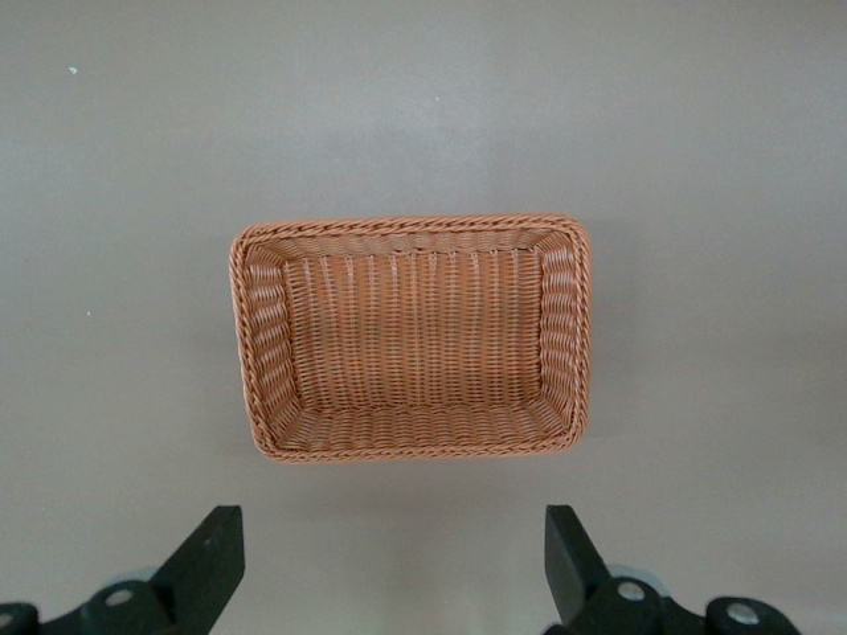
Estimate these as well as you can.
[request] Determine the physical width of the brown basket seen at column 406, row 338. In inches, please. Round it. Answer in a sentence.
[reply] The brown basket seen at column 406, row 338 is roughly 9 inches across.
